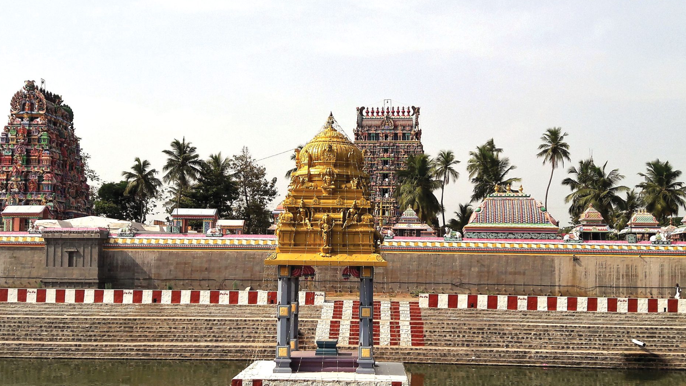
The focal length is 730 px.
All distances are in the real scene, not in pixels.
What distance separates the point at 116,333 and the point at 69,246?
11603 millimetres

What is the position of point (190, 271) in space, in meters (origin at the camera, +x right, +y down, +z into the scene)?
(-7.90, 4.10, 37.85)

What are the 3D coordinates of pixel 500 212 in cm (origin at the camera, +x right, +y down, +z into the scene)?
(858, 108, 3937)

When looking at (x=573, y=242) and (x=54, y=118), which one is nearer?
(x=573, y=242)

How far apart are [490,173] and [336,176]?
40.9 meters

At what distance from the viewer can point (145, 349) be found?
88.1 ft

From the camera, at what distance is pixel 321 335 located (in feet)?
90.9

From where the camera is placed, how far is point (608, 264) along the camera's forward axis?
36659 millimetres

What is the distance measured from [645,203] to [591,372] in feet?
116

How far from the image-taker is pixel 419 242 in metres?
37.6

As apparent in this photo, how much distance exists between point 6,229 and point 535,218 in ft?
101

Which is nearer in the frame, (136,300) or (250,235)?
(136,300)

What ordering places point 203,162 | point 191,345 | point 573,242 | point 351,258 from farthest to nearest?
point 203,162
point 573,242
point 191,345
point 351,258

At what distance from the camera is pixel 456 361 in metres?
26.1

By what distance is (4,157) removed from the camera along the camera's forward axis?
59.5 meters

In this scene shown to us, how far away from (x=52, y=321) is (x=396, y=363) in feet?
54.1

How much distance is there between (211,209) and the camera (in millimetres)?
45281

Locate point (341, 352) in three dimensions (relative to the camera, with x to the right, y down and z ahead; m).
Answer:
(-0.03, 4.20, 19.02)

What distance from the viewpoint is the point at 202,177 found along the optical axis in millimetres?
59227

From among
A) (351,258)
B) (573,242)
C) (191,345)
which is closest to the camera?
(351,258)

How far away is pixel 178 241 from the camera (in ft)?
125

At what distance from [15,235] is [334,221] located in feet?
89.5

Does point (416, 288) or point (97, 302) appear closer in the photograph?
point (97, 302)
